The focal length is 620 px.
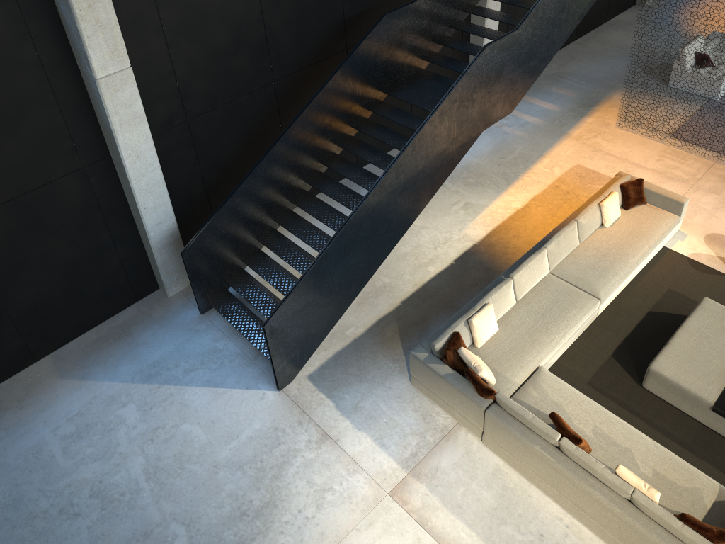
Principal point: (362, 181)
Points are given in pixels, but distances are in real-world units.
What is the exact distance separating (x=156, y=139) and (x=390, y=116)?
317cm

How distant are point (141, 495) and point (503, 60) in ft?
21.0

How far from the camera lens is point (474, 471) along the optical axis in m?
6.34

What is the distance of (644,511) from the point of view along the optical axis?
5301mm

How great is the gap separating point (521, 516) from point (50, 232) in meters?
5.98

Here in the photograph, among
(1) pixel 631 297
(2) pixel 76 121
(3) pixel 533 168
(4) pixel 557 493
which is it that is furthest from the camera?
(3) pixel 533 168

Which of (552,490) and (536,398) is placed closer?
(552,490)

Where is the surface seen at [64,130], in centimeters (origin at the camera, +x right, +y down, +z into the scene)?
(-335, -57, 698)

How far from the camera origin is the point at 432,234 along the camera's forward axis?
935 cm

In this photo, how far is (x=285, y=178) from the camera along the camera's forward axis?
333 inches

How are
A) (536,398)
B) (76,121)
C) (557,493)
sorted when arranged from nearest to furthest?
(557,493) < (536,398) < (76,121)

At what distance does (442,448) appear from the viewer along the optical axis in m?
6.57

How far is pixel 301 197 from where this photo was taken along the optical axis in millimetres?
8736

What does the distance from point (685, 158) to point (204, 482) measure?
8.88m

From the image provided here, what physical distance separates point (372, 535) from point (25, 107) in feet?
18.3

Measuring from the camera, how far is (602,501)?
17.9 feet

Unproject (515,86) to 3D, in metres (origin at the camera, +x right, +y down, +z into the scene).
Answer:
(2.05, -1.26, 8.32)

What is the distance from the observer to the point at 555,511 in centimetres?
597

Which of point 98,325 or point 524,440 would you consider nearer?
point 524,440

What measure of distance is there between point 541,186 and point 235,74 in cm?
519

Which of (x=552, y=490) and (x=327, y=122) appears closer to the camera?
(x=552, y=490)

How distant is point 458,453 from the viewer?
21.4 feet

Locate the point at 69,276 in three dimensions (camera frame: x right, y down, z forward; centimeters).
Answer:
(-366, 119, 774)
